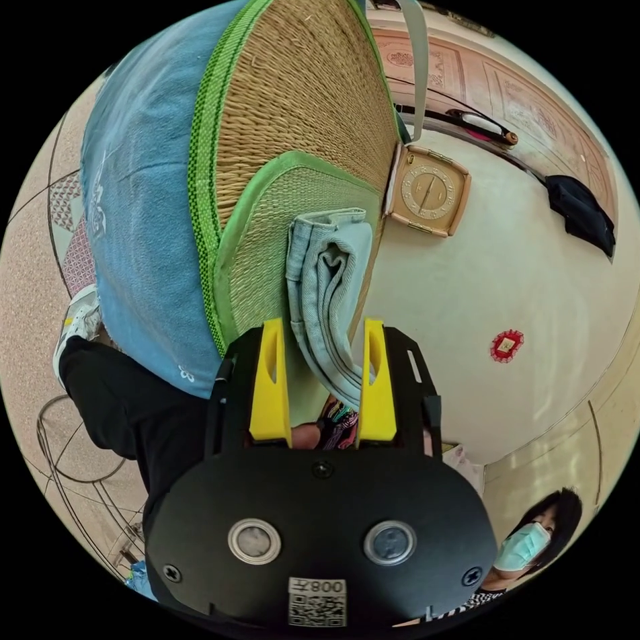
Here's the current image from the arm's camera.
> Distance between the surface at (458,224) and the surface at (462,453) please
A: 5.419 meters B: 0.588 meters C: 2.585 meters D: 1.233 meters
C: 2.585 meters
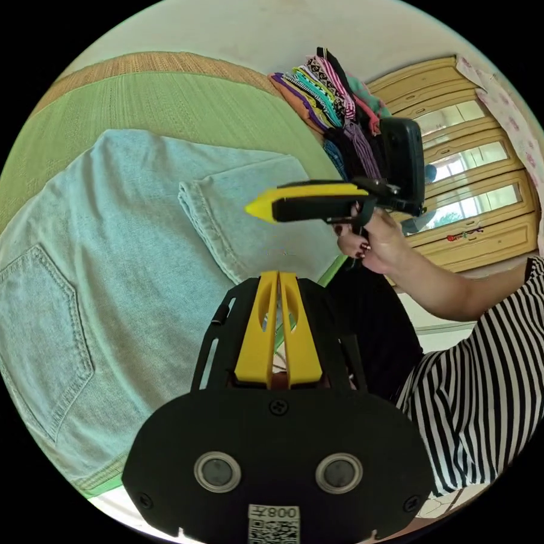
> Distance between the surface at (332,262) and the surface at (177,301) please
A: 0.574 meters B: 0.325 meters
B: 0.325 meters
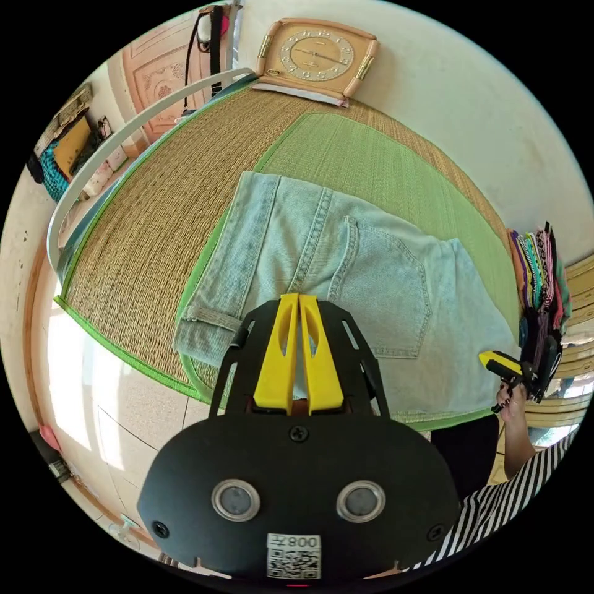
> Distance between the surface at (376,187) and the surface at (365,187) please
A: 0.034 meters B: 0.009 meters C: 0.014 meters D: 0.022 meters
A: 0.034 meters
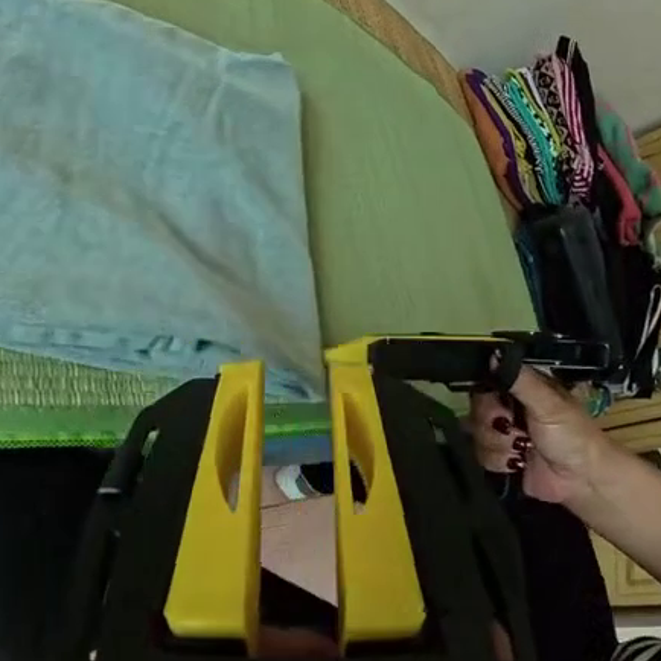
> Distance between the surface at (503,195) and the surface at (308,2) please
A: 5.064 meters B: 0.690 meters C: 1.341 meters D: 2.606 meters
B: 0.690 meters
